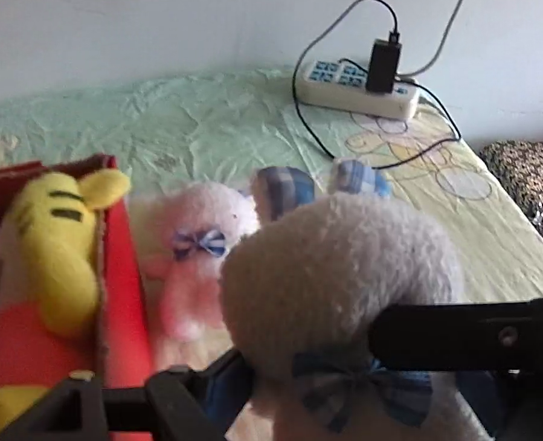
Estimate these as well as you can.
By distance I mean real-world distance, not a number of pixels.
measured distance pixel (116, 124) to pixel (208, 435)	0.562 m
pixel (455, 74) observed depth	0.764 m
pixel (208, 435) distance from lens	0.072 m
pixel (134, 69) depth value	0.663 m
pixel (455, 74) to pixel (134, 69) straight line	0.570 m
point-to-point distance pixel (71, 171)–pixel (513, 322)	0.266 m
